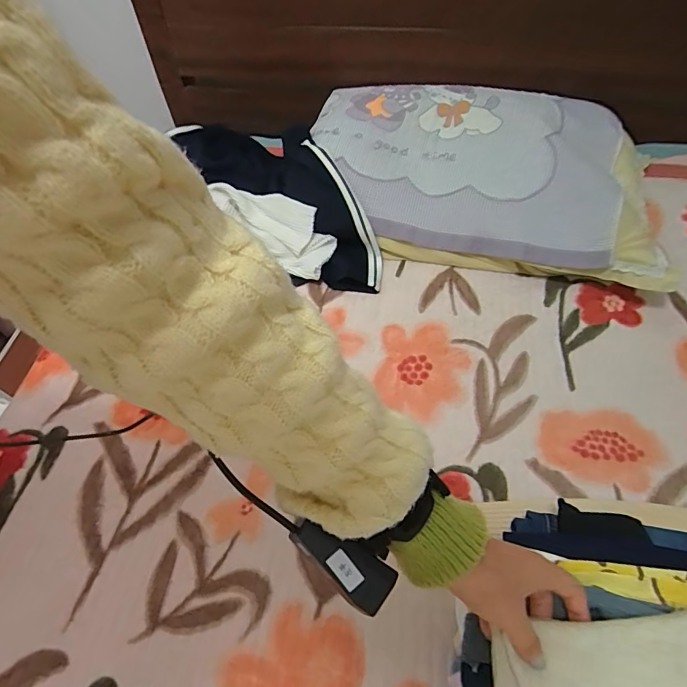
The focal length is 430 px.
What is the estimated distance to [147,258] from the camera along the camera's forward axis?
0.576ft

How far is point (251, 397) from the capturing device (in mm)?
225

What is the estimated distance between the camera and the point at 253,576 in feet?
1.567

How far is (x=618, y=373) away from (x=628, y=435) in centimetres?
9.6

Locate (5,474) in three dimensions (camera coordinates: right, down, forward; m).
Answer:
(-0.435, 0.168, 0.546)

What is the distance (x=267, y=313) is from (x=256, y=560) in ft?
1.243

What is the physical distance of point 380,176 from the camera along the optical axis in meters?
0.744

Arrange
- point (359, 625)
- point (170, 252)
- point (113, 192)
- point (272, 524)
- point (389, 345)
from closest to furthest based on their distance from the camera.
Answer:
1. point (113, 192)
2. point (170, 252)
3. point (359, 625)
4. point (272, 524)
5. point (389, 345)

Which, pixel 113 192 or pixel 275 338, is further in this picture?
pixel 275 338

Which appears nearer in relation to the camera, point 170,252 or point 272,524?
point 170,252

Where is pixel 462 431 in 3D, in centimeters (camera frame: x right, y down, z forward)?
(15.7, 11.6, 56.6)

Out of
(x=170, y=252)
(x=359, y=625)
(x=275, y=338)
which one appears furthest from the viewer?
(x=359, y=625)

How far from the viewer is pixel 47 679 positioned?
1.421ft

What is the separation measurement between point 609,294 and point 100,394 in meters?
0.791

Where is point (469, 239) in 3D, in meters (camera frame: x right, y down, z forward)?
(0.210, -0.173, 0.714)

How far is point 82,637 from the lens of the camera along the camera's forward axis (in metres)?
0.451

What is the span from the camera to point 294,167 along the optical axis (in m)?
0.748

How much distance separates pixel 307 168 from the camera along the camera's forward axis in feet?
2.390

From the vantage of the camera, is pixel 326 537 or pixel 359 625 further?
pixel 359 625

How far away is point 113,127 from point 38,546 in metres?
0.544

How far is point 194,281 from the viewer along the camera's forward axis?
199 millimetres

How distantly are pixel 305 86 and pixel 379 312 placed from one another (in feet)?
1.942

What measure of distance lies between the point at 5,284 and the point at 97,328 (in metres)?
0.037
